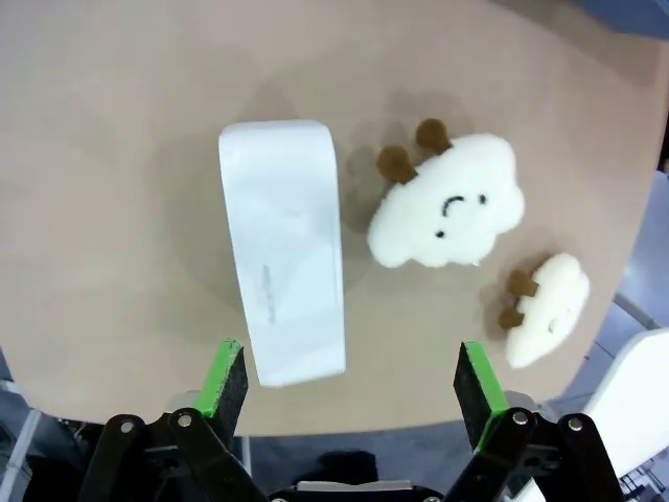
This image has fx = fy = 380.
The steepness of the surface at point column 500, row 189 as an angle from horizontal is 12°.
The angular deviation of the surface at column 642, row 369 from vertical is 89°.
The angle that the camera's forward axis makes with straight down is 26°.
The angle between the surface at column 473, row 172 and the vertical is 67°.
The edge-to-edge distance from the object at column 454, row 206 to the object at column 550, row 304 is 6.4 cm.
